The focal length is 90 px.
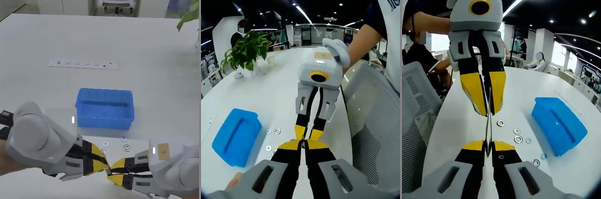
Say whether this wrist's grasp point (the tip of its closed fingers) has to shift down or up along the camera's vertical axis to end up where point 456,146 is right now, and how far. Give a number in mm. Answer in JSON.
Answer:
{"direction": "down", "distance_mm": 25}

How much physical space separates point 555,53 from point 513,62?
12.556 feet

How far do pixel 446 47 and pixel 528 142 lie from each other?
4894 mm

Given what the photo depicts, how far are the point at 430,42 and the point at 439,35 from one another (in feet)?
1.878

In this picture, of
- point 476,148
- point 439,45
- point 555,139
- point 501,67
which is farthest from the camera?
point 439,45

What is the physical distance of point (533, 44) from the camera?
12.902 feet

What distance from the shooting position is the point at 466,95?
28.0 cm

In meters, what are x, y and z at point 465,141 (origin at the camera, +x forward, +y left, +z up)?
(0.147, 0.068, -0.082)

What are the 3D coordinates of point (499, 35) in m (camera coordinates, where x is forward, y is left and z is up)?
(0.114, -0.001, 0.103)

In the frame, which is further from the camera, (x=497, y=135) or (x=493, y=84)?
(x=497, y=135)

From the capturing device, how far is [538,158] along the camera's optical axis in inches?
5.43

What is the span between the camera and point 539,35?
3.268 m

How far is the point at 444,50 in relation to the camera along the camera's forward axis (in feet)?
10.496

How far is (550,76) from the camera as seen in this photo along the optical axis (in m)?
0.854

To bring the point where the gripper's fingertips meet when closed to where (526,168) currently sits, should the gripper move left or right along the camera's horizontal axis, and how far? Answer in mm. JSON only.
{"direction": "right", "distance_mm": 34}

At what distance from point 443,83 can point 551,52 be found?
491.9 centimetres

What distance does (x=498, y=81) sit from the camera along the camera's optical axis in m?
0.096

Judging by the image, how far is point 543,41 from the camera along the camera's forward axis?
318.3 cm

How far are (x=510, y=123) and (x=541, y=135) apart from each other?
0.287 ft

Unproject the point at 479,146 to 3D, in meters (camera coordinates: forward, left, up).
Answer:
(0.082, 0.022, -0.051)

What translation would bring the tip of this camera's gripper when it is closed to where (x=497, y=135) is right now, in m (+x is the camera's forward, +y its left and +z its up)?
(0.052, -0.005, -0.011)

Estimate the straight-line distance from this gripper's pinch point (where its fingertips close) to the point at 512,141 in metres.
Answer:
0.062

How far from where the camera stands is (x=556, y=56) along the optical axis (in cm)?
405.8

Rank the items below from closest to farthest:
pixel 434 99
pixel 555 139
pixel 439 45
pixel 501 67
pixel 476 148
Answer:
1. pixel 476 148
2. pixel 501 67
3. pixel 555 139
4. pixel 434 99
5. pixel 439 45

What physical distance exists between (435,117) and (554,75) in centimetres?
359.4

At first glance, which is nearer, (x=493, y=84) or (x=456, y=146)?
(x=493, y=84)

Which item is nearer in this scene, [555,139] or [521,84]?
[555,139]
